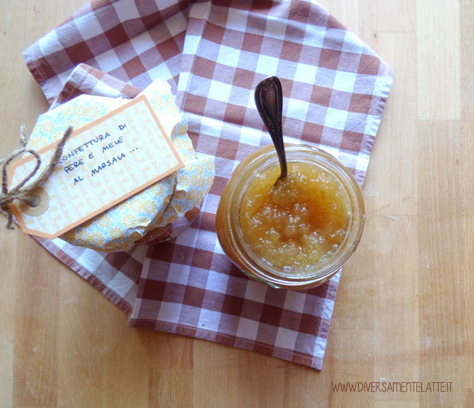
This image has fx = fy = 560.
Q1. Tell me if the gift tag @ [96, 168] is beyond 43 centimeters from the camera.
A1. Nope.

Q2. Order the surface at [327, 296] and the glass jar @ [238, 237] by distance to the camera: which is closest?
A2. The glass jar @ [238, 237].

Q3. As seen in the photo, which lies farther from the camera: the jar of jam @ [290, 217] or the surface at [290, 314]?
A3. The surface at [290, 314].

